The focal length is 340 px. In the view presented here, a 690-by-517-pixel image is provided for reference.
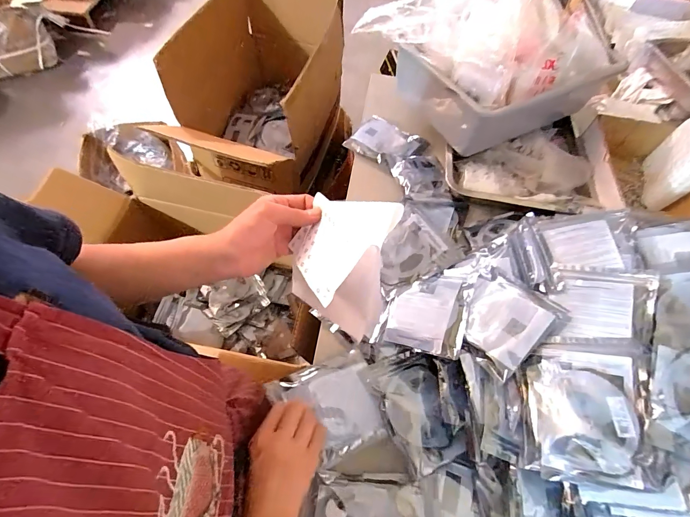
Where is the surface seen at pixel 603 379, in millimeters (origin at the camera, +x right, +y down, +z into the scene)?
(287, 134, 374)

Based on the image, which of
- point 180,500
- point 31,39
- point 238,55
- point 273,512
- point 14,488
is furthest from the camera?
point 31,39

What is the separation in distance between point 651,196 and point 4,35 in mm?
2904

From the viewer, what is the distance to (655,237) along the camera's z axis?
1.536ft

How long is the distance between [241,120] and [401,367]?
37.01 inches

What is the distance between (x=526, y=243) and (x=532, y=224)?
1.20 inches

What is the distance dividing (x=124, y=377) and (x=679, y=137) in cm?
98.2

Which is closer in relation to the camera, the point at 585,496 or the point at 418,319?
the point at 585,496

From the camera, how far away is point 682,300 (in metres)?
0.415

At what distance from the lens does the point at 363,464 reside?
432mm

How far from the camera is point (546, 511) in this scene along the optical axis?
15.93 inches

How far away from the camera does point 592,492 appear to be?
355mm

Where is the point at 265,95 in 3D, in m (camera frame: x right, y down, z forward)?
(-0.267, -0.548, 1.137)

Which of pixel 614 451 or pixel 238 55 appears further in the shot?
pixel 238 55

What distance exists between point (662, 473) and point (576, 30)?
0.733 m

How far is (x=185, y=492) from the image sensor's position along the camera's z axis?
249 millimetres

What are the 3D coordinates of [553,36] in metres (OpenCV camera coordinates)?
(0.374, -0.398, 0.608)

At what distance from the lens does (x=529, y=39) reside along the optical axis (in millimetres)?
613

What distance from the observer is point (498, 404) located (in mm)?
421

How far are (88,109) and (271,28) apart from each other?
1737 millimetres

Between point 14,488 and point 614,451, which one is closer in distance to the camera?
point 14,488

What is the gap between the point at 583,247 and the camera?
1.521 feet

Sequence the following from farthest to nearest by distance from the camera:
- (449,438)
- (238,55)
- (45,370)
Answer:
(238,55) → (449,438) → (45,370)
